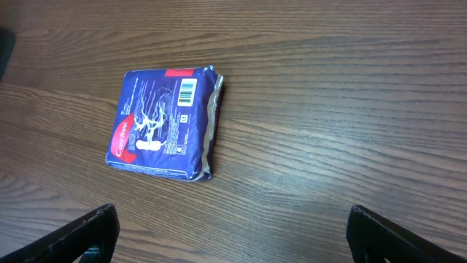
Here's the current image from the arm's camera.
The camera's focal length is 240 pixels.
how far sideways is the barcode from the tool tip
Measure in millimeters.
Answer:
Left: 49 mm
Where does the barcode lie vertically with respect to the gripper's line of approach, according to the wrist camera? Measure in millimeters.
Answer:
Up: 9 mm
Tell me the along-axis distance from the gripper's tips to the barcode. Measure in millimeters.
Answer:
193 mm
